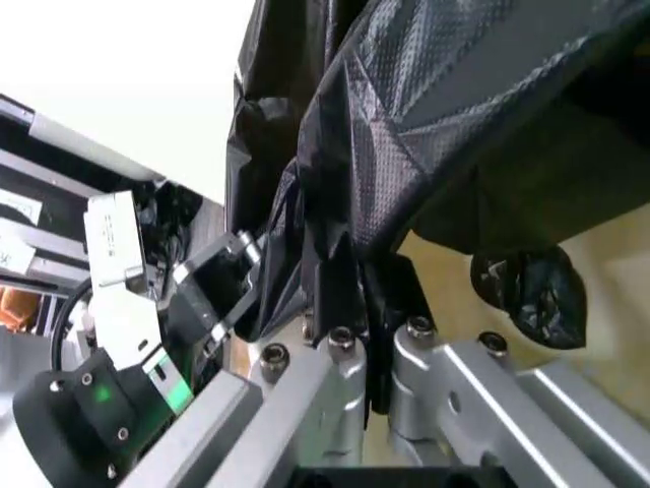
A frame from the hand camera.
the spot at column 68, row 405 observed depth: 16.2 centimetres.
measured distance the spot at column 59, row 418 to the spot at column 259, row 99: 16.8 centimetres.
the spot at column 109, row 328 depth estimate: 17.7 centimetres.
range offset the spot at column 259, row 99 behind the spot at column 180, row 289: 3.6 centimetres.
